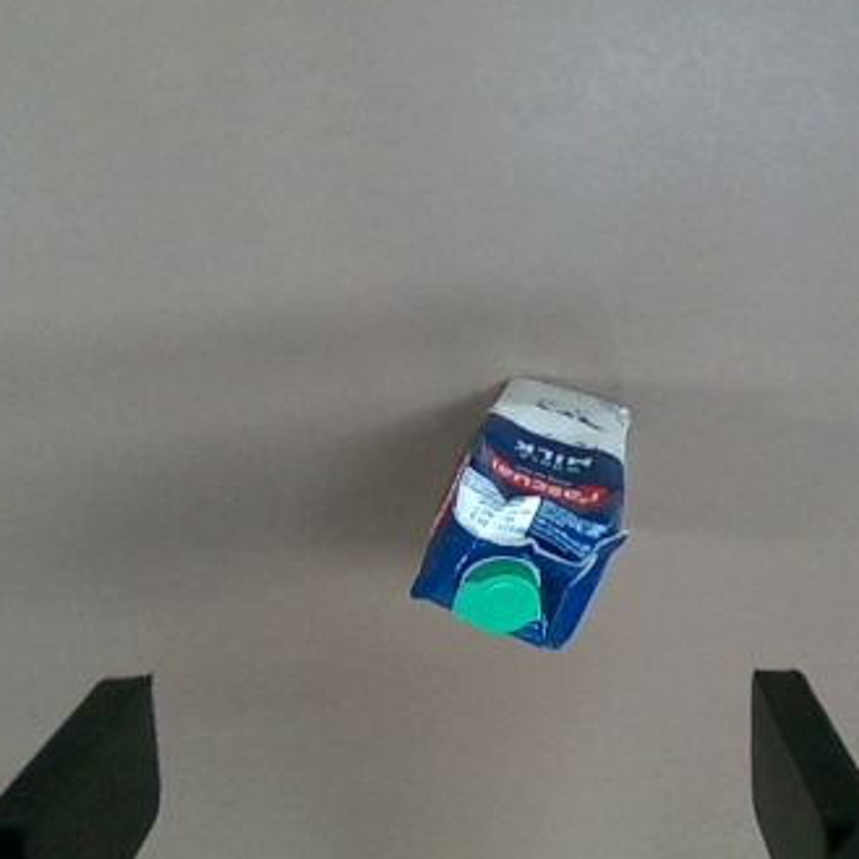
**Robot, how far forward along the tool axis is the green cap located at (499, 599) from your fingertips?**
Estimated 23.0 cm.

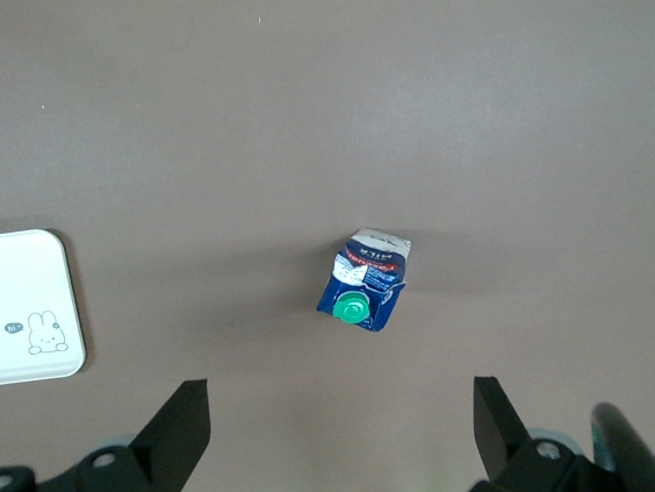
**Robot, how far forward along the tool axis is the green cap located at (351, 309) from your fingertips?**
Estimated 26.6 cm.

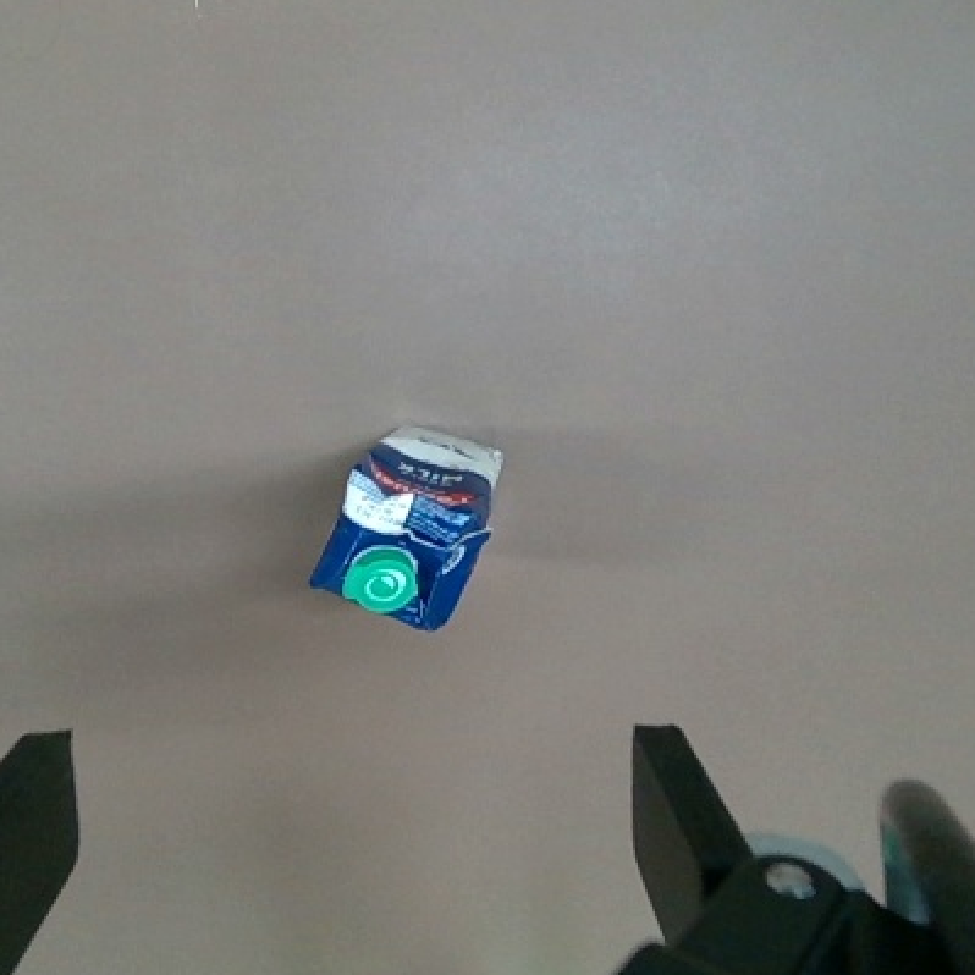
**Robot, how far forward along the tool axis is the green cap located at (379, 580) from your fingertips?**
Estimated 27.9 cm.

